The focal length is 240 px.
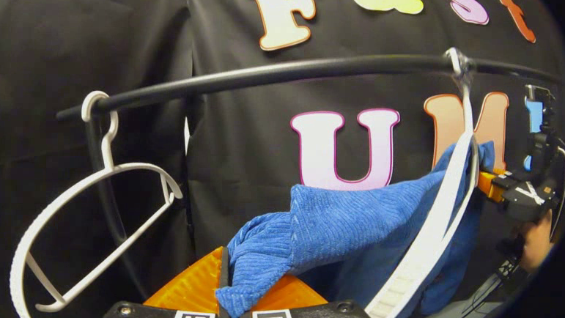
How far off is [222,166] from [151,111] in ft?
0.94

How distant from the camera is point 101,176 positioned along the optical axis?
0.534ft

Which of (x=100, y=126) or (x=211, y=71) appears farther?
(x=211, y=71)

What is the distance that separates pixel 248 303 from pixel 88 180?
0.550 feet

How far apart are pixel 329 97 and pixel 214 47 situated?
41.7 cm

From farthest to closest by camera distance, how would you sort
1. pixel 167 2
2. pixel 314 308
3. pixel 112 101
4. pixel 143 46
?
pixel 167 2 → pixel 143 46 → pixel 112 101 → pixel 314 308

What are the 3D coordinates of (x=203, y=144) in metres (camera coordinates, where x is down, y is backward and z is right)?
(-0.048, -0.672, -0.237)

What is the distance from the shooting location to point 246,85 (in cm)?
17.0

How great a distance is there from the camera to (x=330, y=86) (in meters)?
0.64

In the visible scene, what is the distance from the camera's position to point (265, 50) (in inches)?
25.72

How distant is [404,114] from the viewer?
1.951 ft

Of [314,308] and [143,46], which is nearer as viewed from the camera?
[314,308]

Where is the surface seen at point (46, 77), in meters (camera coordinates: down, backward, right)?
(-0.139, -0.197, -0.352)

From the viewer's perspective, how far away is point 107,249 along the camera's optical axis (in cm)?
35.0

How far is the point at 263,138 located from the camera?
69.1 cm

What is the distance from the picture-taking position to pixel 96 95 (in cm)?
15.7

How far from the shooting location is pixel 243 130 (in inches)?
27.30

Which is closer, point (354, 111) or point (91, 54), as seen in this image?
point (91, 54)

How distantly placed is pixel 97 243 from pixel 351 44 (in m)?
0.84

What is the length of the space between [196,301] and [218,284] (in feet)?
0.05

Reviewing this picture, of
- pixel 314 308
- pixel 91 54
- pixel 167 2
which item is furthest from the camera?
pixel 167 2

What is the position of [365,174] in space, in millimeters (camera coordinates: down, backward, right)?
(51, -649, 241)

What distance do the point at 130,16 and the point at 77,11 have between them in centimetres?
18.0
